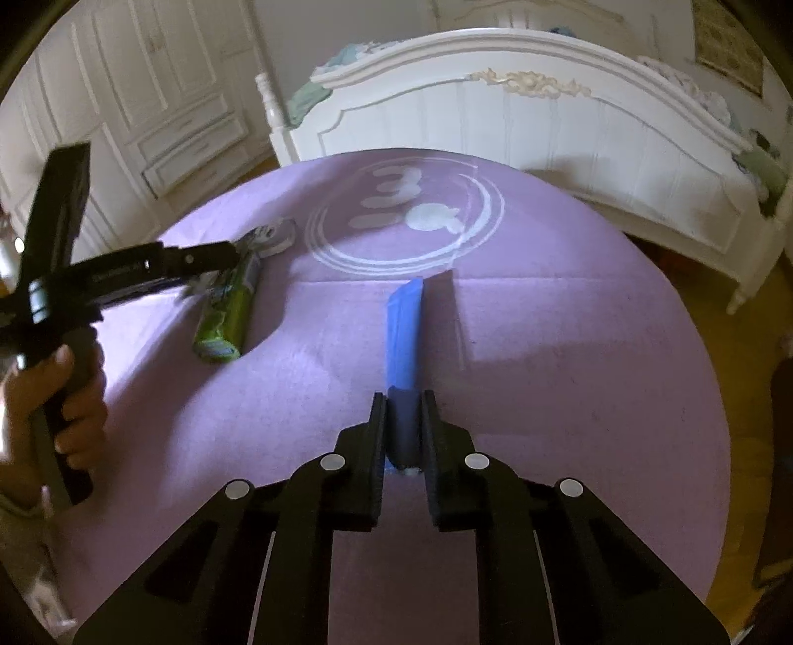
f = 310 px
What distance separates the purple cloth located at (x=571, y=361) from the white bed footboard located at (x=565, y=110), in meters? Just about 0.831 m.
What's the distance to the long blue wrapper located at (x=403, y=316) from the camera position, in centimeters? Looks like 15.3 cm.
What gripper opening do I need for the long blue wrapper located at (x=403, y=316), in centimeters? It measures about 1.4 cm.
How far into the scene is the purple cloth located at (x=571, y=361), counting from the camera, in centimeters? Roughly 13.2 cm.
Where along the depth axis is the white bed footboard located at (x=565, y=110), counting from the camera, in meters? I'd estimate 0.573 m.
